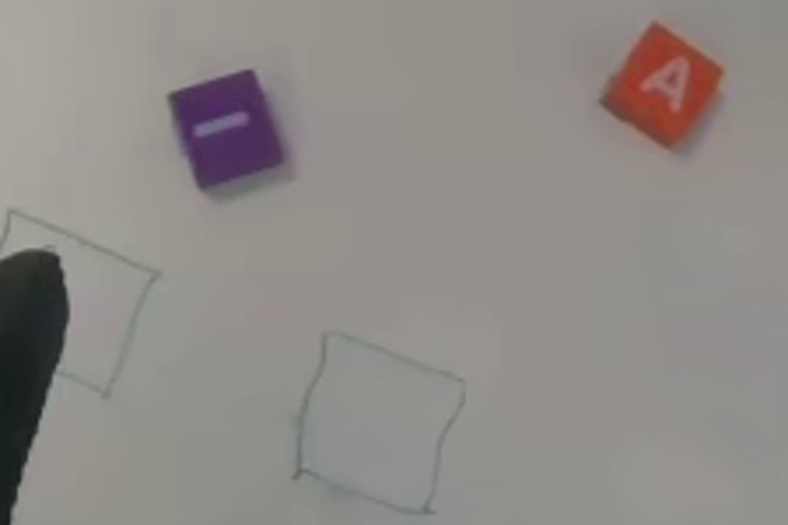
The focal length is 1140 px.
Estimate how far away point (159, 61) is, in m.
0.382
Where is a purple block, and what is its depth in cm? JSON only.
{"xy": [229, 127], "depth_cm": 36.6}
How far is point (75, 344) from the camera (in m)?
0.370
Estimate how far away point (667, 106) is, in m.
0.384
